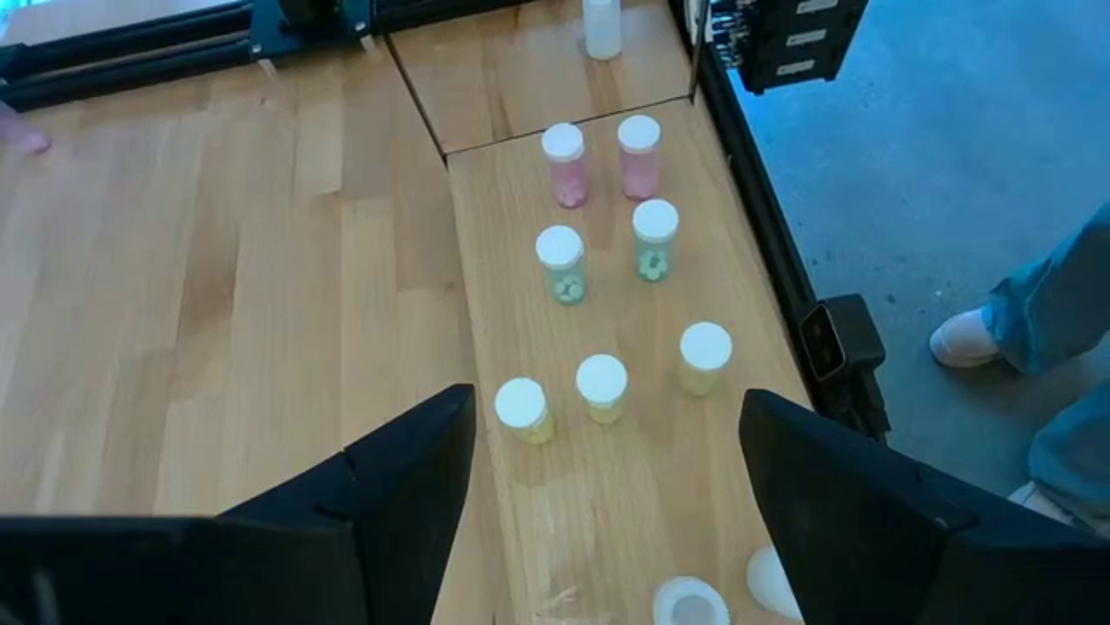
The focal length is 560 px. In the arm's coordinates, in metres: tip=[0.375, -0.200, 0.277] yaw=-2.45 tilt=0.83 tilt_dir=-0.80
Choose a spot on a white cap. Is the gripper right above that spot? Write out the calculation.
White cap: at (706, 341)
Spot straight below the gripper: (618, 542)
Gap right in the image ~ 0.052 m
Gap up in the image ~ 0.092 m
Image right, in the arm's axes = (cos(yaw), sin(yaw)) = (cos(-2.45), sin(-2.45)) = (-0.770, -0.638)
Image up, in the arm's axes = (-sin(yaw), cos(yaw)) = (0.638, -0.770)
Move = gap right * image right + gap up * image up = 0.052 * (-0.770, -0.638) + 0.092 * (0.638, -0.770) = (0.019, -0.104) m
New position = tip + move = (0.375, -0.200) + (0.019, -0.104) = (0.394, -0.304) m
Length of the move = sqrt(0.019**2 + (-0.104)**2) = 0.106 m
Lined up (within 0.02 m)? 0.106 >= 0.02, so no
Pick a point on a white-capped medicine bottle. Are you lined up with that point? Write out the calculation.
White-capped medicine bottle: at (561, 249)
Spot straight below the gripper: (618, 542)
Gap right in the image ~ -0.025 m
Gap up in the image ~ 0.153 m
Image right, in the arm's axes = (cos(yaw), sin(yaw)) = (cos(-2.45), sin(-2.45)) = (-0.770, -0.638)
Image up, in the arm's axes = (-sin(yaw), cos(yaw)) = (0.638, -0.770)
Move = gap right * image right + gap up * image up = -0.025 * (-0.770, -0.638) + 0.153 * (0.638, -0.770) = (0.117, -0.102) m
New position = tip + move = (0.375, -0.200) + (0.117, -0.102) = (0.492, -0.302) m
Length of the move = sqrt(0.117**2 + (-0.102)**2) = 0.155 m
Lined up (within 0.02 m)? 0.155 >= 0.02, so no
